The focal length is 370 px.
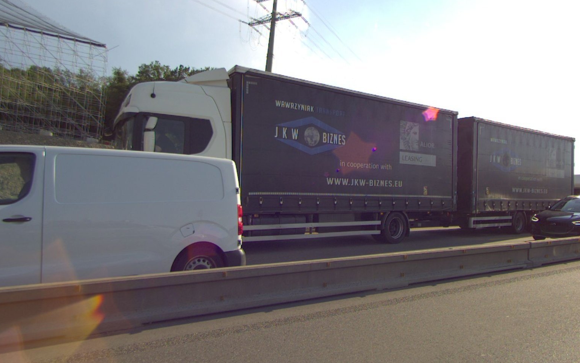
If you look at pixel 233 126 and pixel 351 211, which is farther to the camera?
pixel 351 211

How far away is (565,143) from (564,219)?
664cm

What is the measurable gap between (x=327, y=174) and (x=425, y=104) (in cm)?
424

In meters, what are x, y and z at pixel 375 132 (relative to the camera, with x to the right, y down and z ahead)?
(2.41, -1.30, 10.41)

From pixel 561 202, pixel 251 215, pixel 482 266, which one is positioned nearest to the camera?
pixel 251 215

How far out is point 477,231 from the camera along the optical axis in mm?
13448

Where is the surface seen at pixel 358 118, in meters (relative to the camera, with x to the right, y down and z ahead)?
(1.87, -1.63, 10.07)

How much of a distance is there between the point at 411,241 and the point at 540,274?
4022mm

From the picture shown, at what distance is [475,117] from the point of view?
41.9 ft

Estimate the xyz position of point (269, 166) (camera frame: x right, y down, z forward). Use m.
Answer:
(-0.48, -0.31, 8.51)

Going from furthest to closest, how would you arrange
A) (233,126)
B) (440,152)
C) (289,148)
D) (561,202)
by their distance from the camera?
(561,202)
(440,152)
(289,148)
(233,126)

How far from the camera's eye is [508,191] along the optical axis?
45.4ft

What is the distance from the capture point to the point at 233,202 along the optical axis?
17.0ft

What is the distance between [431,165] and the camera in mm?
11508

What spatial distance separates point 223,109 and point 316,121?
2.39 m

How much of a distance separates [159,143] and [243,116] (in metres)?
1.86

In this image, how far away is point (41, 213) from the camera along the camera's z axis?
158 inches

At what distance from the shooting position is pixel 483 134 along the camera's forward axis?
42.1 feet

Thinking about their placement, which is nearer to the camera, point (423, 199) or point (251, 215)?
point (251, 215)

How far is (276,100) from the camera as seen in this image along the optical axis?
8741 mm

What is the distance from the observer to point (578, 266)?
754cm

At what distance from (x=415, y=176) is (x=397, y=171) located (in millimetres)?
771

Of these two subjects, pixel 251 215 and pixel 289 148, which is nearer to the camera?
pixel 251 215
